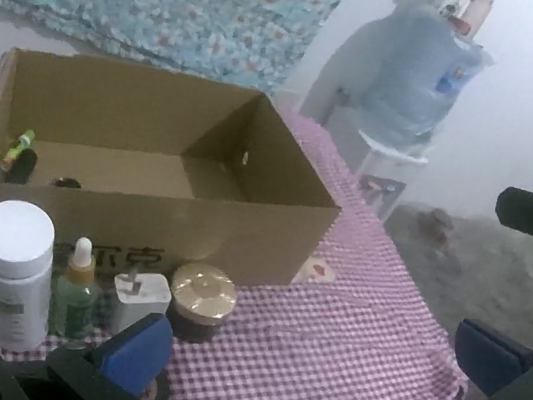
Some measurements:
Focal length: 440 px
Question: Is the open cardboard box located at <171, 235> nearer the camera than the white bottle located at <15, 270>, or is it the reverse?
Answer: white bottle

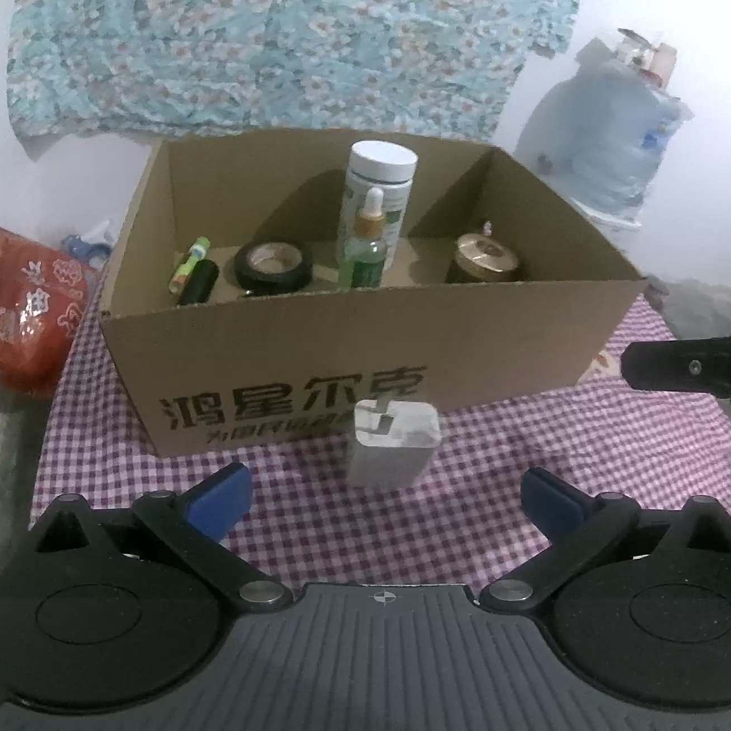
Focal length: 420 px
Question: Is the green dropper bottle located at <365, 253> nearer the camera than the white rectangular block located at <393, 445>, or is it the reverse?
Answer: white rectangular block

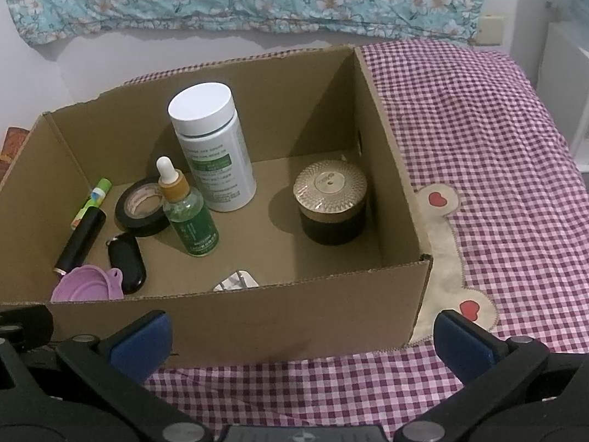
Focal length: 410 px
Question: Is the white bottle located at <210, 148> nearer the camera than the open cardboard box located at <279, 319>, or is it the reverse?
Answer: open cardboard box

